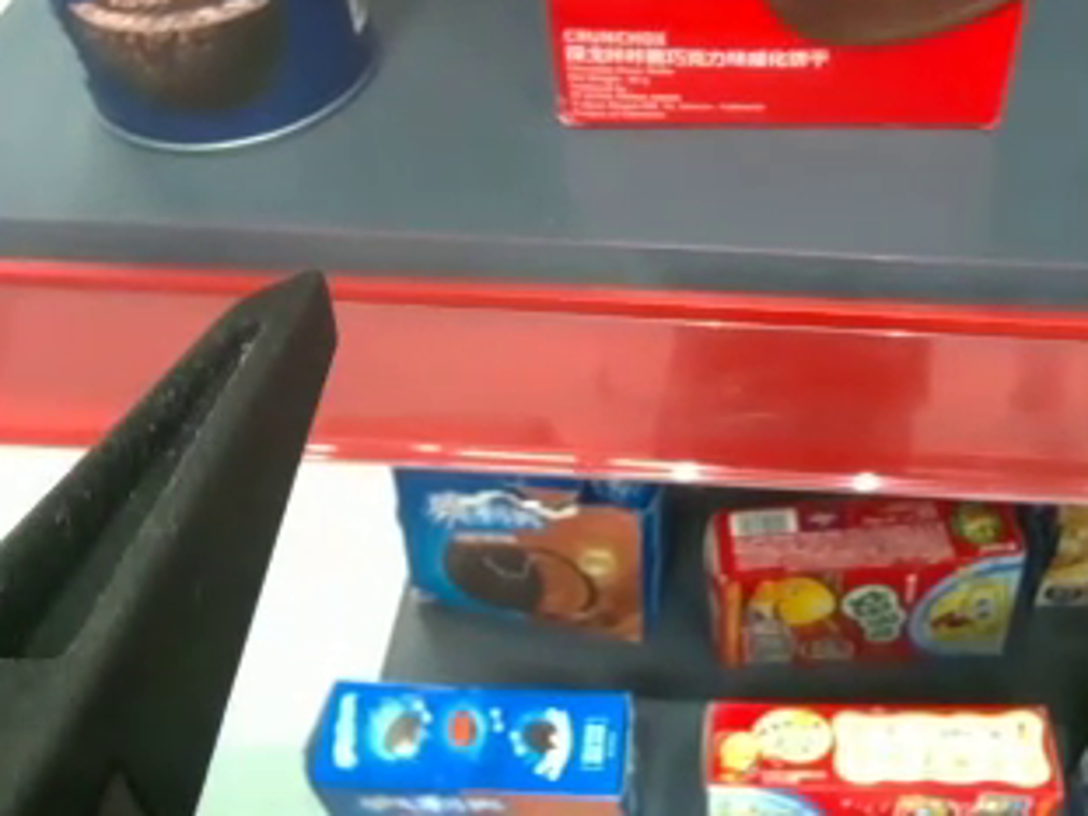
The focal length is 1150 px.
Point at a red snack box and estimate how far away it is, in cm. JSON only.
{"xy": [851, 782], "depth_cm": 47.5}
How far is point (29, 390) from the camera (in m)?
0.244
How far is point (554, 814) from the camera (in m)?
0.484
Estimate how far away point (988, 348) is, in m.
0.220
